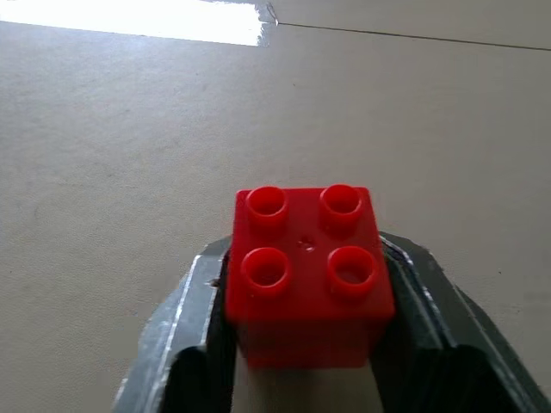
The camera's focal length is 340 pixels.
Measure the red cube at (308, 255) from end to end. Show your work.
Actual size ≈ 4.3 cm
Edge pixels: (307, 187), (311, 368)
Size in the image = √((311 - 307)² + (368 - 187)²) = 181 px
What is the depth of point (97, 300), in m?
0.098
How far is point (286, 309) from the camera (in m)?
0.063
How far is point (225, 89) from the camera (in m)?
0.162
